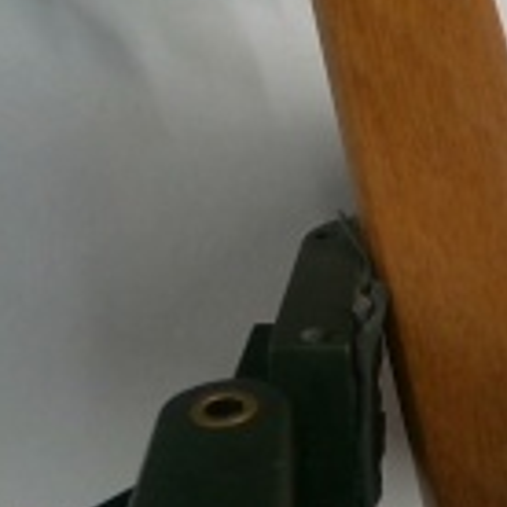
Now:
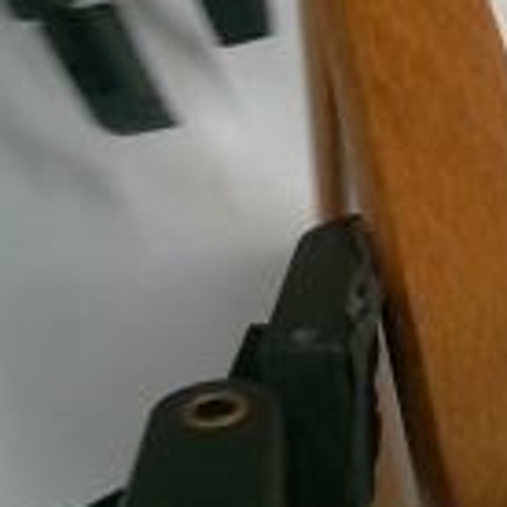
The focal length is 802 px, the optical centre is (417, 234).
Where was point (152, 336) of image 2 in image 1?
[161, 225]
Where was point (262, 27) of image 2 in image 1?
out of view
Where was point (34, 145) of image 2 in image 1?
out of view
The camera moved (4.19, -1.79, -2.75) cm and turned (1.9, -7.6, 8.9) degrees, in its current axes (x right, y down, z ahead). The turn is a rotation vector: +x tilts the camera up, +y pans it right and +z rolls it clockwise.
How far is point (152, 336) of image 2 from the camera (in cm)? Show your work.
In image 1: (161, 225)
Lens distortion: small
Corrected for the turn = (161, 225) rotated by (-1.9, 7.6, -8.9) degrees = (277, 282)
Parallax in x = 277 - 152 = 125 px
Pixels from centre = 277 - 417 = -140 px
Depth = (focal length · move right - pixels from centre · move ahead) / parallax = (802 · 4.19 - (-140) · (-2.75)) / 125 = (3360.38 - 385) / 125 = 2975.38 / 125 = 23.8 cm
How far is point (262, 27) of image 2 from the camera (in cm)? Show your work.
In image 1: out of view, so can't triangulate
Depth by eye ≈ 27.1 cm
